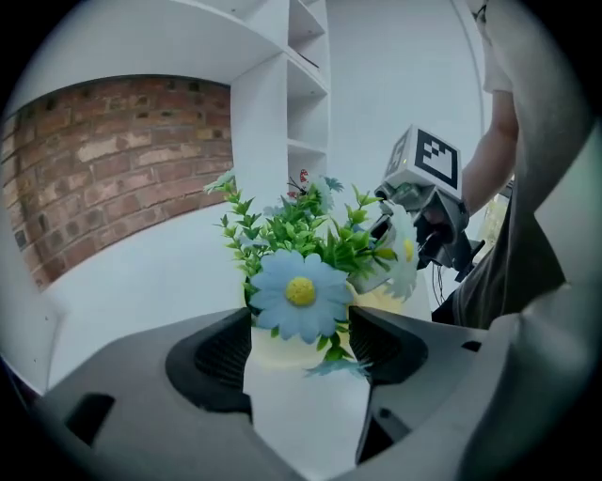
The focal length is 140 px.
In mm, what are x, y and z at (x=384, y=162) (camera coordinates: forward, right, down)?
(450, 305, -290)

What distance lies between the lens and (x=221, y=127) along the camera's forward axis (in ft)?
1.345

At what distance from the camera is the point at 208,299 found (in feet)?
0.656

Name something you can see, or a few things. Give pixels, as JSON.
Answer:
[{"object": "big blue daisy", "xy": [299, 293]}, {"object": "flower pot", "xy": [277, 349]}, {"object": "brick wall", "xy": [113, 159]}]

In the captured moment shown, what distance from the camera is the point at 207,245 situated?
0.990ft

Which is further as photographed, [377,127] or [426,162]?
[377,127]

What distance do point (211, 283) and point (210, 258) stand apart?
0.220 feet

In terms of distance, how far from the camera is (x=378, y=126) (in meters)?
0.403

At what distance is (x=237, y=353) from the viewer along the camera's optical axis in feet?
0.209

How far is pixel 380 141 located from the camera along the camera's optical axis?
0.424 meters

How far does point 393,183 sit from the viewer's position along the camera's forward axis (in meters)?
0.145

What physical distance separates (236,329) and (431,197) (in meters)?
0.177

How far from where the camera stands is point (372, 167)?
0.480 m

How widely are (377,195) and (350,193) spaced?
434 mm

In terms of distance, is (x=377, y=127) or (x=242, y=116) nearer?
(x=242, y=116)

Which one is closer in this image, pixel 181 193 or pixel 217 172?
pixel 181 193

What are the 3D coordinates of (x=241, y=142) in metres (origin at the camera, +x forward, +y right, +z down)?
(0.383, -0.196, -0.312)

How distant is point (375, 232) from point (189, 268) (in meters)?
0.338
